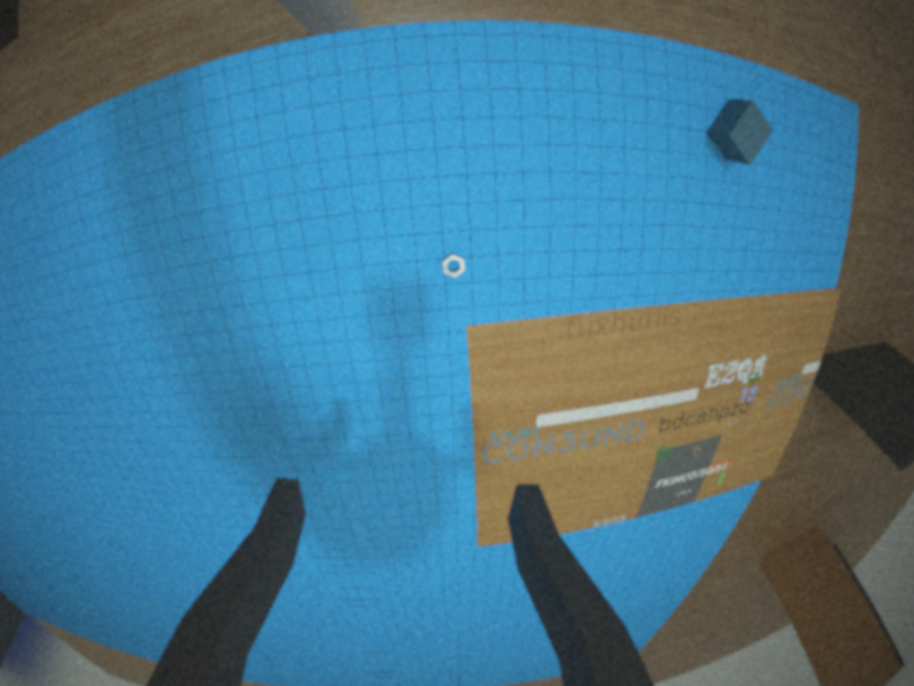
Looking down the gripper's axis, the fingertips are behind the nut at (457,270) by 147 mm.
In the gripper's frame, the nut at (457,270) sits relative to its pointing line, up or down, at 39 mm up.
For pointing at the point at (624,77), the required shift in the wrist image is up.
